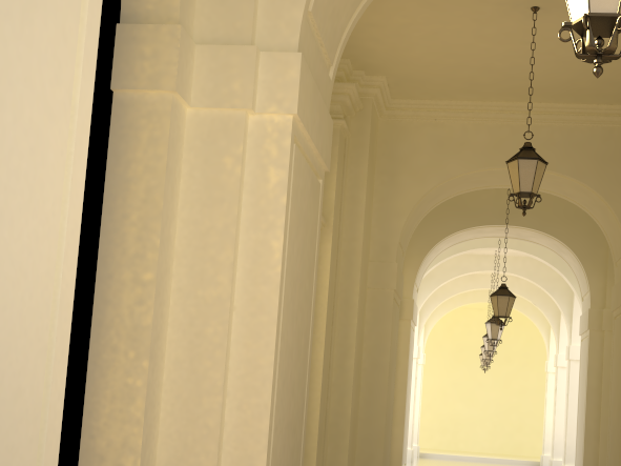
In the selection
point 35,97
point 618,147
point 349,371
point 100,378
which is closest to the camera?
point 35,97

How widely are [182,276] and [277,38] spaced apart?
174 centimetres

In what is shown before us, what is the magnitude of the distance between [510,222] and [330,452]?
7.68 meters

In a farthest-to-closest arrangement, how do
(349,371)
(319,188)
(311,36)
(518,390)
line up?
1. (518,390)
2. (349,371)
3. (319,188)
4. (311,36)

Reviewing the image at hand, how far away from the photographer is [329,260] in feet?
42.5

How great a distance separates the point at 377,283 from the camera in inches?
572

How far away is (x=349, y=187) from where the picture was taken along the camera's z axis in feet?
45.7

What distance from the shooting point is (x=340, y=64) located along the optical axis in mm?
13456

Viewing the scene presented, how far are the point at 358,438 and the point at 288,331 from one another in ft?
26.8

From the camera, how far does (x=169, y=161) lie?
237 inches

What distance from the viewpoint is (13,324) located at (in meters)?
2.61

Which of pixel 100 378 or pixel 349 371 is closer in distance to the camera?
pixel 100 378

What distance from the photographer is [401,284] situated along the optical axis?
1559 cm

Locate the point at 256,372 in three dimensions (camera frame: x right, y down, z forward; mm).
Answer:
(-351, 916, 5990)

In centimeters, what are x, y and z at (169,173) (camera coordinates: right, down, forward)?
(-90, -37, 601)

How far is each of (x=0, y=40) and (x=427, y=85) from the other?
12.1 m

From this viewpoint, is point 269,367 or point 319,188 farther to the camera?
point 319,188

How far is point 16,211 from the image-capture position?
263cm

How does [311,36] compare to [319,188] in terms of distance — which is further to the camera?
[319,188]

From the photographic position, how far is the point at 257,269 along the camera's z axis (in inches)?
241

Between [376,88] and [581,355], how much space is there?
8.48 metres

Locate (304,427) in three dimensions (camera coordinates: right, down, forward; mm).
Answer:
(-51, 1534, 7165)

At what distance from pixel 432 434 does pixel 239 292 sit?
1386 inches
